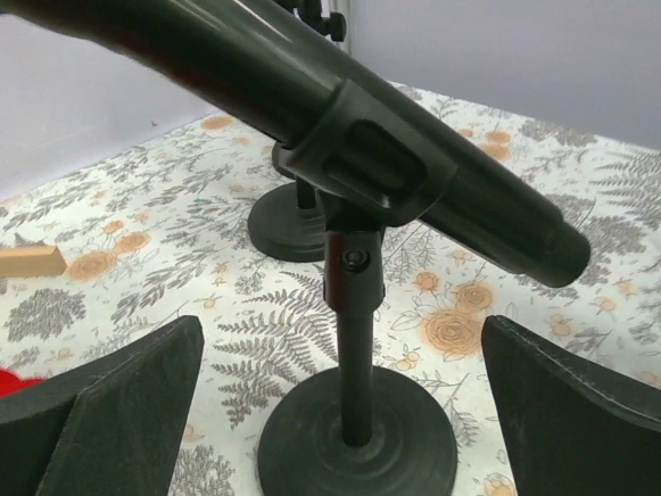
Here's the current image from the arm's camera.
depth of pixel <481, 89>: 71.9 cm.
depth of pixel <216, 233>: 46.0 cm.
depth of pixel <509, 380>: 12.3 cm.
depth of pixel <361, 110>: 13.7 cm.
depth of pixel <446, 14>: 70.2 cm.
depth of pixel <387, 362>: 32.9 cm.
